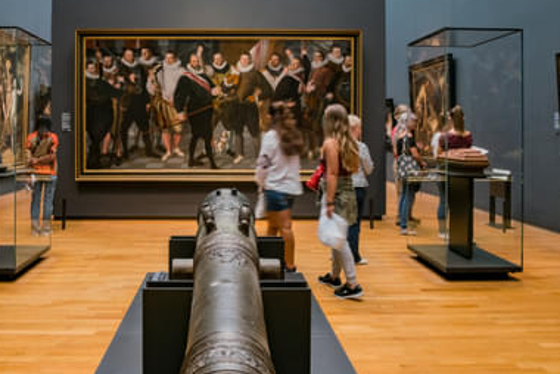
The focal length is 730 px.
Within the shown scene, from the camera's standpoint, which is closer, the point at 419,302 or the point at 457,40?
the point at 419,302

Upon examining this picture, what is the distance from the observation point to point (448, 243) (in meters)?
9.88

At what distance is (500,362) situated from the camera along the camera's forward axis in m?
5.65

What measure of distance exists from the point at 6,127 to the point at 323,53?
24.6 ft

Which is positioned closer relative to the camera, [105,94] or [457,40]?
[457,40]

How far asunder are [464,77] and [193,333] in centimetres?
854

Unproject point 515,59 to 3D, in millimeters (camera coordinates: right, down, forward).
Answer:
(3184, -1718, 10384)

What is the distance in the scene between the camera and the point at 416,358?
18.8 ft

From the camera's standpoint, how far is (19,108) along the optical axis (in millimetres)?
9487

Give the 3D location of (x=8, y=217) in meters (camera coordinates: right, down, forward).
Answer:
(-3.45, 0.38, 9.12)

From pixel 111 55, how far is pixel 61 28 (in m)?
1.18

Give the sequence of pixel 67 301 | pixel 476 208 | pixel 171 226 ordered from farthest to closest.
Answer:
pixel 171 226
pixel 476 208
pixel 67 301

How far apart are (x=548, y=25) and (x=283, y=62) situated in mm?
4917

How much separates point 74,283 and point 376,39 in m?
9.14

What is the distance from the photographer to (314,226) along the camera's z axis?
1425cm

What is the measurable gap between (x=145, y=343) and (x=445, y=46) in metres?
7.51

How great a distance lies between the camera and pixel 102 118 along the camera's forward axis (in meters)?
14.7

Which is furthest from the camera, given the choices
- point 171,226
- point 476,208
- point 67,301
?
point 171,226

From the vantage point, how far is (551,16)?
13594 millimetres

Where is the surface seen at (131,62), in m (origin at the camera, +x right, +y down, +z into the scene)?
(-2.97, -2.48, 14.76)

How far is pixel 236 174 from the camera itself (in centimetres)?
1502

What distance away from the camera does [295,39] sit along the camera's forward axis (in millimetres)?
15044

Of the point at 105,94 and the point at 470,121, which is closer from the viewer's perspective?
the point at 470,121
